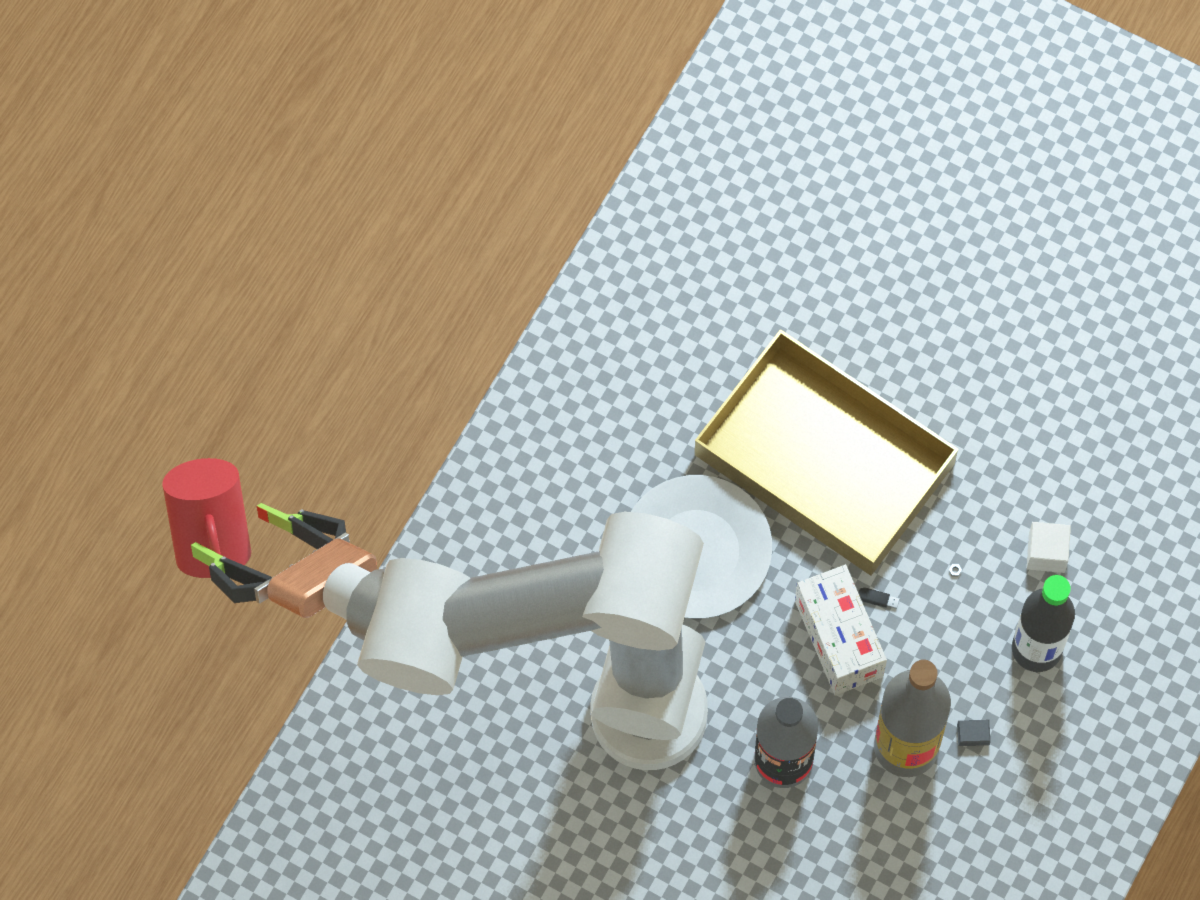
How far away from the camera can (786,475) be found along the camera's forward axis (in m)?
4.291

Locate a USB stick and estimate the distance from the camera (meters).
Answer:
(878, 598), 4.231 meters

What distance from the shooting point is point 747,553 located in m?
4.253

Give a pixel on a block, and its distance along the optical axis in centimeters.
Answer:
(973, 732), 416.4 centimeters

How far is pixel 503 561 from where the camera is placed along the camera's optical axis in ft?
13.990

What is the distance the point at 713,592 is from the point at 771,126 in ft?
2.008

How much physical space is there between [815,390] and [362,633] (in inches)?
31.74

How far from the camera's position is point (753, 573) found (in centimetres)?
423.8

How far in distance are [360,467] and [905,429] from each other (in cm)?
112.2

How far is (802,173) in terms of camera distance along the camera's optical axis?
442.8 cm

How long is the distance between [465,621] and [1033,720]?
816mm

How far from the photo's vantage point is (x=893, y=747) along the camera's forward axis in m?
4.068

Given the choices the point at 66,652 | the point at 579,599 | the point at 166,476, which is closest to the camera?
the point at 579,599

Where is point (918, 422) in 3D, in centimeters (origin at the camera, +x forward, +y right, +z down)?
(425.9, 37.8, -3.3)

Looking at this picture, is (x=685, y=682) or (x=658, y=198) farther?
(x=658, y=198)

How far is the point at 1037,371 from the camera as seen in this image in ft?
14.219

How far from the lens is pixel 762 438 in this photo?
4308 millimetres

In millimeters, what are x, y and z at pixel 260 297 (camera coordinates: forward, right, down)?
(5259, -497, -223)

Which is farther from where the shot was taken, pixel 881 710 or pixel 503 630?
pixel 881 710
